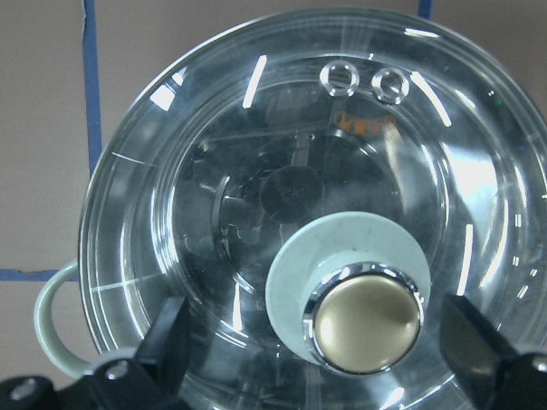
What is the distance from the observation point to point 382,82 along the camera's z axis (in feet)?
0.694

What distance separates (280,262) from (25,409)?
10.0 centimetres

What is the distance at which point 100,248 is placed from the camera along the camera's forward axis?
20.1 centimetres

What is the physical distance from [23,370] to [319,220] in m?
0.321

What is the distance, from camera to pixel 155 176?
21.7 cm

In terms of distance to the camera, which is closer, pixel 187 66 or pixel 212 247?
pixel 187 66

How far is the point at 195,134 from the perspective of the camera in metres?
0.229

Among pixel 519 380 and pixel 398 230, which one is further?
pixel 398 230

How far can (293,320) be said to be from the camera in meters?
0.169

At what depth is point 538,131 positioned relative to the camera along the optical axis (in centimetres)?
19.2

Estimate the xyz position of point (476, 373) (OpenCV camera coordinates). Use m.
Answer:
(0.056, 0.047, 0.115)

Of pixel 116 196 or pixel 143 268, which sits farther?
pixel 143 268

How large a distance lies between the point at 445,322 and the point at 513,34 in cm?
27.3

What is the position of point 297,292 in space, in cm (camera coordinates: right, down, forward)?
(0.9, 3.4, 16.6)

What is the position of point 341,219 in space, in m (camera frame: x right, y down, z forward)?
(0.027, 0.006, 0.167)

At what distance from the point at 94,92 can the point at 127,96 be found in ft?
0.075

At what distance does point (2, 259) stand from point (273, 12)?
278mm

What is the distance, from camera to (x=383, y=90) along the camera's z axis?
0.218 metres

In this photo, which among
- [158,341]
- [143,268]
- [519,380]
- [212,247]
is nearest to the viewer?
[519,380]

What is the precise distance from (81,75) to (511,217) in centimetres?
29.3

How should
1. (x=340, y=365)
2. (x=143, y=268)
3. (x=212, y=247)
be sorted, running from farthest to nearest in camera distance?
(x=212, y=247) > (x=143, y=268) > (x=340, y=365)

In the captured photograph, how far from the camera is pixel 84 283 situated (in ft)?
0.655

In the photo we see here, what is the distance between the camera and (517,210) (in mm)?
217
